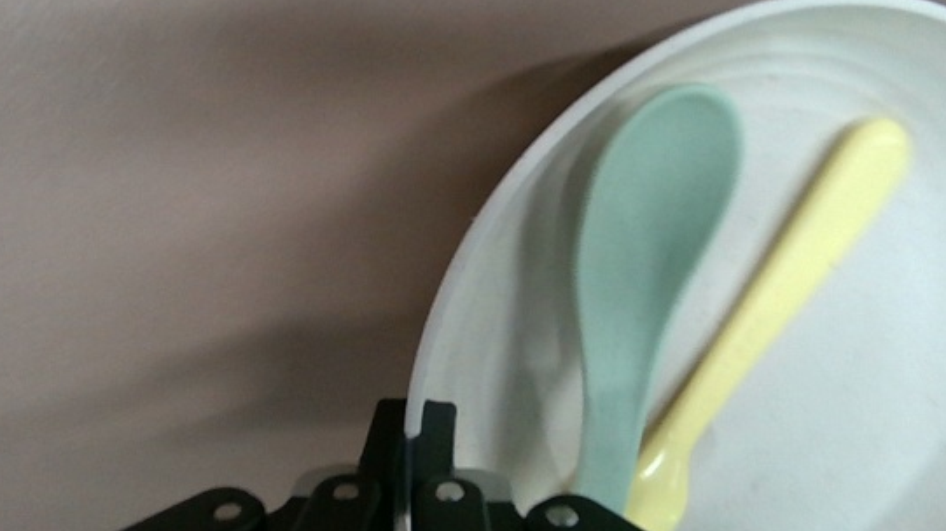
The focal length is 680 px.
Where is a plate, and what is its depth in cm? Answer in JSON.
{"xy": [854, 468], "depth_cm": 21.1}
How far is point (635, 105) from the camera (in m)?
0.16
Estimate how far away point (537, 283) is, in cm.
16.9
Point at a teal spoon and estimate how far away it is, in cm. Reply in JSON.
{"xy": [667, 168], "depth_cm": 16.4}
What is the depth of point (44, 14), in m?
0.14
